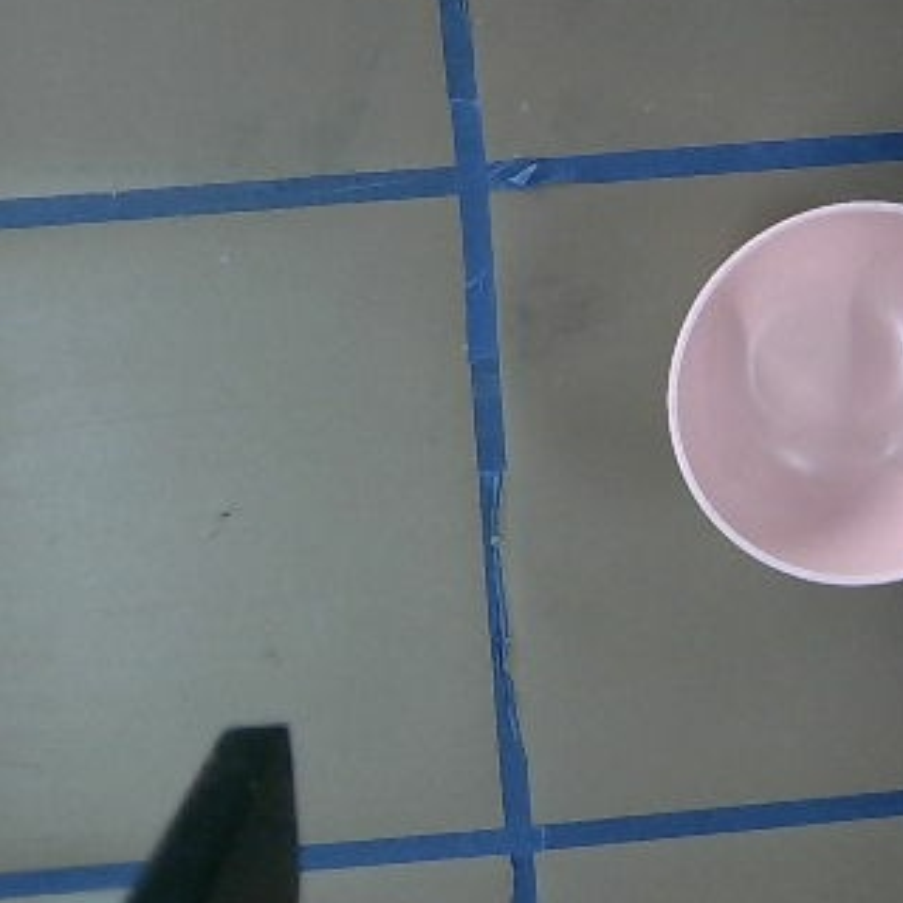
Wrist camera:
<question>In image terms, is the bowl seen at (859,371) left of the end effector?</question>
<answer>no</answer>
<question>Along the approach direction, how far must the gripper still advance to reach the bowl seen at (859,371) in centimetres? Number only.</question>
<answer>28.6</answer>
